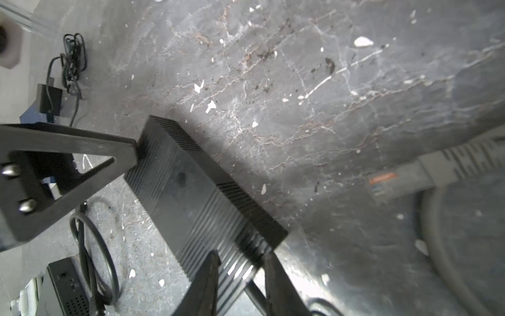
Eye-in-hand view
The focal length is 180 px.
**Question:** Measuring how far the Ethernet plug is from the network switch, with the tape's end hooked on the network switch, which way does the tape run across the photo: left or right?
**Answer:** right

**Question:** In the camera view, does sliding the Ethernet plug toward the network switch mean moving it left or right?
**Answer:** left

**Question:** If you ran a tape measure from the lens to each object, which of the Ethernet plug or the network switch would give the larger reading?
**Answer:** the network switch

